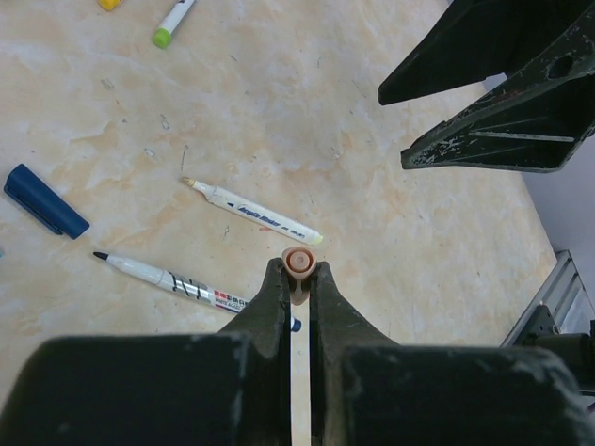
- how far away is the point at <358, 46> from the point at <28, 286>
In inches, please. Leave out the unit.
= 15.2
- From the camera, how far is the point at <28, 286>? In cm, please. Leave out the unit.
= 17.3
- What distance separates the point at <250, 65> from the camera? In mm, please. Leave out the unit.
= 302
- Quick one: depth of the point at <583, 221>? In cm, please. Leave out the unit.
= 63.4
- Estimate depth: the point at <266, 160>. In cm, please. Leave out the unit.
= 28.4
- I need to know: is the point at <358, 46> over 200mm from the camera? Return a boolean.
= True
